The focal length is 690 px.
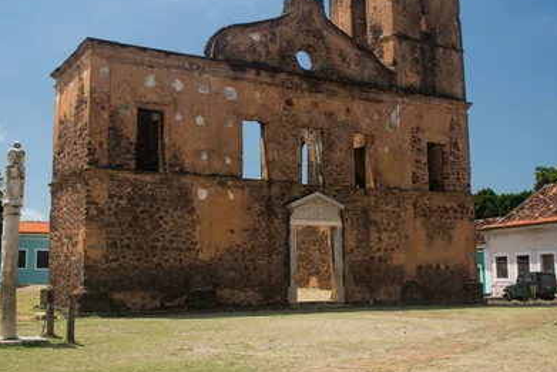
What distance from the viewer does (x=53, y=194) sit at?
18193mm

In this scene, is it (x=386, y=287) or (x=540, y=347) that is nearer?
(x=540, y=347)

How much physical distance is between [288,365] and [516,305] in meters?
14.6

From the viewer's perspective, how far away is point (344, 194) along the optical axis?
1932 centimetres

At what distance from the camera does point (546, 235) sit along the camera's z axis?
2962 centimetres

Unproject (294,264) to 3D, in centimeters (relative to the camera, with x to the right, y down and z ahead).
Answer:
(41, 206, 1837)

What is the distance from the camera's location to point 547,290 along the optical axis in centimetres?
2526

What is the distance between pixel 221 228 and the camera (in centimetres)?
1735

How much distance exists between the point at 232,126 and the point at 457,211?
8.10m

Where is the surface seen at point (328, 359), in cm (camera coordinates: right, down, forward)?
(57, 200, 808)

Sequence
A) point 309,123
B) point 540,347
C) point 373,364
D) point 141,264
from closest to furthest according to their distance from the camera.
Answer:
point 373,364, point 540,347, point 141,264, point 309,123

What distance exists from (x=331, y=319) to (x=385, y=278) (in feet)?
20.1

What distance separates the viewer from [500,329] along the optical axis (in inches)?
462

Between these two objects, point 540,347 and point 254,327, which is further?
point 254,327

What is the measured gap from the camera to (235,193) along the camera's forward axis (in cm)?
1767

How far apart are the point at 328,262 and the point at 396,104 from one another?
6.74 meters

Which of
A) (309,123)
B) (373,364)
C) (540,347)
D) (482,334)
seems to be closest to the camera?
(373,364)

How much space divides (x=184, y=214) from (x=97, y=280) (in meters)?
2.62

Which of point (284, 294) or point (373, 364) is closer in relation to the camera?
point (373, 364)

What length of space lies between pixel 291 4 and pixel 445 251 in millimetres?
8744

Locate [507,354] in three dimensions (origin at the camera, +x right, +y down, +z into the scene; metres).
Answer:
(2.74, 2.01, 8.45)

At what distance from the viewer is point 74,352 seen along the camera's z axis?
345 inches

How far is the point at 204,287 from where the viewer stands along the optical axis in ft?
55.5
